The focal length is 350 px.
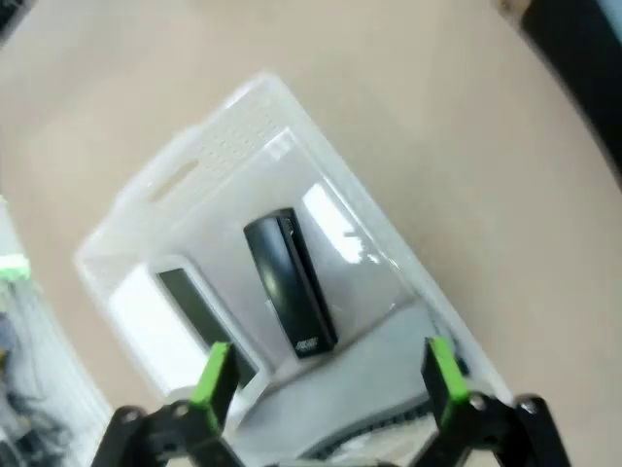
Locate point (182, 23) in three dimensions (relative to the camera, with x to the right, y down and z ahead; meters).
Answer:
(-0.136, -0.227, 0.302)

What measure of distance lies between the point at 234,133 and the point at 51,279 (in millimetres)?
303

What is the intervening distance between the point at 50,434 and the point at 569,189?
94.4cm

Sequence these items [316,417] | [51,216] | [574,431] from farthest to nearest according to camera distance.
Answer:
[51,216], [574,431], [316,417]

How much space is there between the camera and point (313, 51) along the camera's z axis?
0.284 m

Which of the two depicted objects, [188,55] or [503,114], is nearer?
[503,114]

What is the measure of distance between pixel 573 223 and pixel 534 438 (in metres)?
0.254

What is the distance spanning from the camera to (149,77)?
0.310 metres

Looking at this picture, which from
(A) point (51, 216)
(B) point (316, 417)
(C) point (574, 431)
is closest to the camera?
(B) point (316, 417)

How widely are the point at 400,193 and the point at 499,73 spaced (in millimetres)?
149

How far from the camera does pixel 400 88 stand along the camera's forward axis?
27.5 cm

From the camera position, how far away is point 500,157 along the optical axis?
0.265 metres

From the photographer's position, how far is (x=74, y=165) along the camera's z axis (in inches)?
12.99

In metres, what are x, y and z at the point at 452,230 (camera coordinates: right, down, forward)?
(0.116, -0.009, 0.273)

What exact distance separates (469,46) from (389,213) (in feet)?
0.576

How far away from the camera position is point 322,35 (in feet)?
0.926

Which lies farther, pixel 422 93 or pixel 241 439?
pixel 422 93

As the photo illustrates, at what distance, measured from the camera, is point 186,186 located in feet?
0.901

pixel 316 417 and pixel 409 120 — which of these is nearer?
pixel 316 417

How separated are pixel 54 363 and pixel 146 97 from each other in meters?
0.546

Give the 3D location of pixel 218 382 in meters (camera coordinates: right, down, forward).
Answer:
(-0.036, 0.054, 0.123)

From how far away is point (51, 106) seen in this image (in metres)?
0.334

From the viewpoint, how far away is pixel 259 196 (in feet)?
0.976
